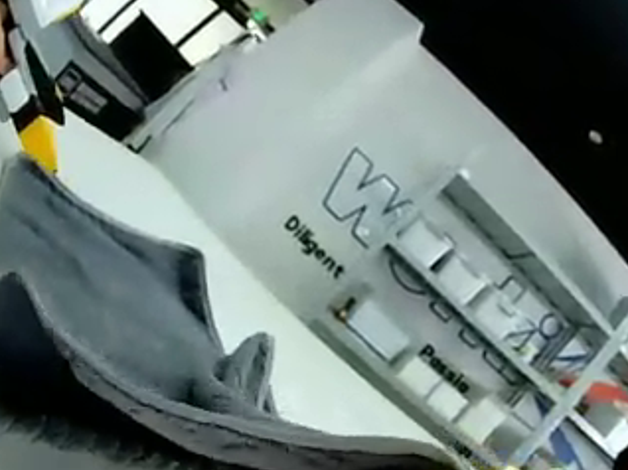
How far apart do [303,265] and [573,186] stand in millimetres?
2254

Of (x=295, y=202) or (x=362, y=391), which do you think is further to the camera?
(x=295, y=202)

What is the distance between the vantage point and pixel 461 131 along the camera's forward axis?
298.5 centimetres

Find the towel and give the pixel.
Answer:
(97, 324)

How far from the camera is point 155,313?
449mm

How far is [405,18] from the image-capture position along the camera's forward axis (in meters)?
2.864

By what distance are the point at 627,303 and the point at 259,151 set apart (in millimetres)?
2967

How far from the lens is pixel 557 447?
2.624 m

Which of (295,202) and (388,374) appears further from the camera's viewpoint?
(295,202)

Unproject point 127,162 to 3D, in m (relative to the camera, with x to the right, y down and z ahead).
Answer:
(-0.470, -0.180, 0.940)

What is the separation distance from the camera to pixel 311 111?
288.4 centimetres

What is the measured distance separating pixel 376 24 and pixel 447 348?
250.0 centimetres

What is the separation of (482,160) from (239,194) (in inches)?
71.97

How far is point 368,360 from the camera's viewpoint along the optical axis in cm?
230.7

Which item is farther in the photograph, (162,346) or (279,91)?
(279,91)

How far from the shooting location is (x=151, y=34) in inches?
141.16

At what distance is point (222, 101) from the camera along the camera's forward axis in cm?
288.2

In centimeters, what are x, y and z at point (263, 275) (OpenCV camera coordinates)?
(-36.4, 27.6, 294.5)
